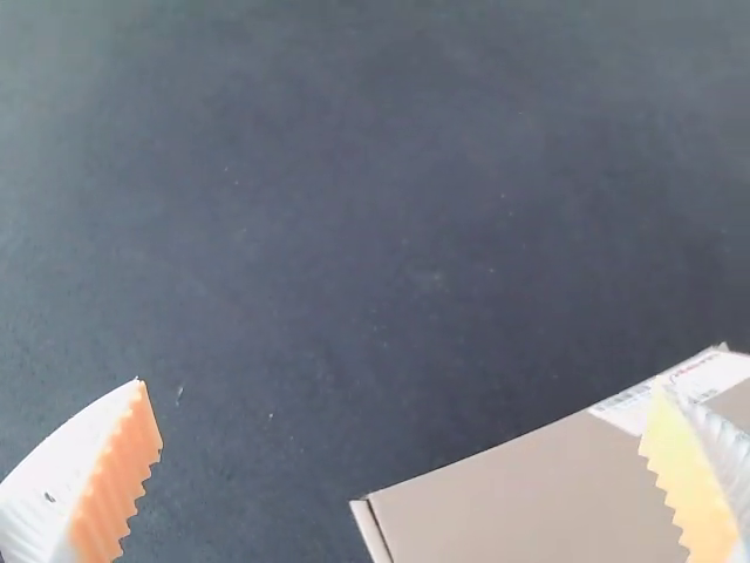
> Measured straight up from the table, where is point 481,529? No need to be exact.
About 9 centimetres.
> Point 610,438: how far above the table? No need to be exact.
About 9 centimetres.
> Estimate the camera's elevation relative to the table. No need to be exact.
About 33 centimetres.
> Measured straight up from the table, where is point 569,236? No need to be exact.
About 0 centimetres.
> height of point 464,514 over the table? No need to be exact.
About 9 centimetres.
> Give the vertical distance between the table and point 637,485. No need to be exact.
About 9 centimetres.
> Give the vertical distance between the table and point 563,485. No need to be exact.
About 9 centimetres.
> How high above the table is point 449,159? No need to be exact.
About 0 centimetres.
